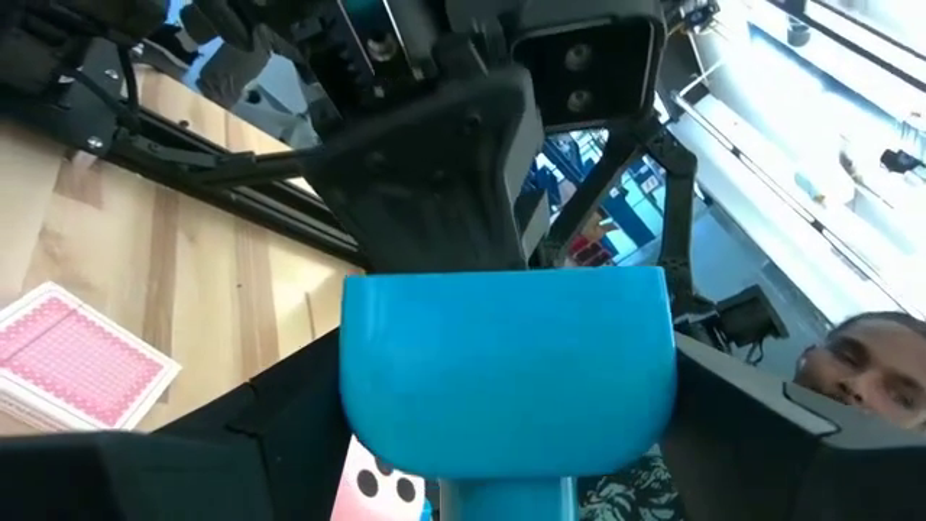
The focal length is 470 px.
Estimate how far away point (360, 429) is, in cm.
8.4
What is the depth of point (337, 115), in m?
0.12
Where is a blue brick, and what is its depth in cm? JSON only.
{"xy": [507, 368], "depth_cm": 8.3}
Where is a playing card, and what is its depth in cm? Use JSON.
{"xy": [80, 355], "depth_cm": 26.7}
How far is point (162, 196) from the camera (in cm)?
41.4
